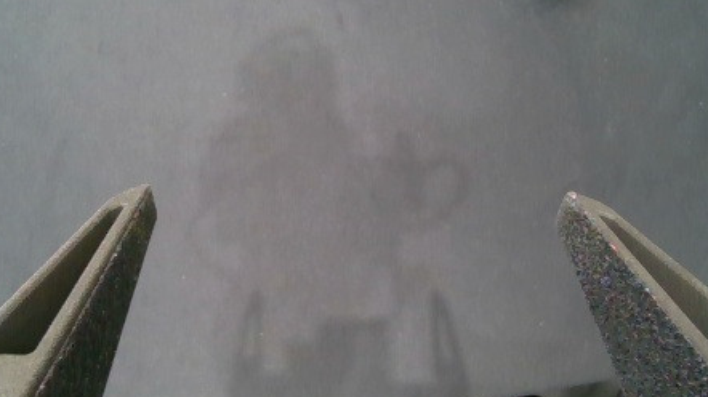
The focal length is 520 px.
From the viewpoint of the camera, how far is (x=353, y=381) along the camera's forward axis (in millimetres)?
299

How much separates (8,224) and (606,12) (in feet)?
1.32

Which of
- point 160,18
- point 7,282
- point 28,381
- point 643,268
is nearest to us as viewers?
point 28,381

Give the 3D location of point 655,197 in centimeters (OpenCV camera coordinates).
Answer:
(18.2, 0.0, 32.8)

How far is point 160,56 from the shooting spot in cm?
33.4

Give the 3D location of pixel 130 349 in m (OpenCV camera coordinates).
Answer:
(-0.133, 0.090, 0.297)

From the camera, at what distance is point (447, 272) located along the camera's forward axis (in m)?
0.31

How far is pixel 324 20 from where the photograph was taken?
0.34 m

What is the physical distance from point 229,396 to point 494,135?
22.5 centimetres

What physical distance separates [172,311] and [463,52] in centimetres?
24.4

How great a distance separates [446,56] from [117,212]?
0.897 ft

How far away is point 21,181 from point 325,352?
219mm

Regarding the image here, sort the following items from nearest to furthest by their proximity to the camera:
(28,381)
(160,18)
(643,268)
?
(28,381) < (643,268) < (160,18)

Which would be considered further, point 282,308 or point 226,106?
point 226,106

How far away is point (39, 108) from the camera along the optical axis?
0.32 m

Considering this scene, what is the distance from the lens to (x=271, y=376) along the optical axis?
0.30 metres

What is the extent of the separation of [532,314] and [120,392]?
24.7 cm

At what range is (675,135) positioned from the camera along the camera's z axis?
1.103 feet

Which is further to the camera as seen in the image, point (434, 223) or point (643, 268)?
point (434, 223)

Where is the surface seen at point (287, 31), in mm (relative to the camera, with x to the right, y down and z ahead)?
(-44, -109, 341)

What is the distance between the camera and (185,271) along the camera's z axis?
1.009ft

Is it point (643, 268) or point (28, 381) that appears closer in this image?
point (28, 381)

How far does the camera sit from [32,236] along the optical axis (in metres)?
0.31
